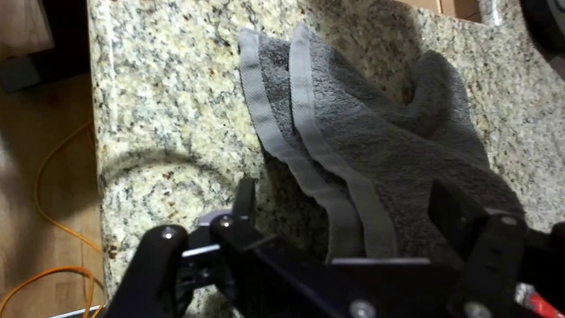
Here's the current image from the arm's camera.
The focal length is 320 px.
**Question:** Depth estimate for point (205, 271), please.
A) 16 in B) 4 in C) 2 in D) 8 in
**Answer:** B

**Question:** Would you say point (273, 21) or the counter located at (176, 105) is farther from the camera?
A) point (273, 21) B) the counter located at (176, 105)
**Answer:** A

**Question:** distance camera point (231, 55)
A) 11 in B) 6 in
**Answer:** A

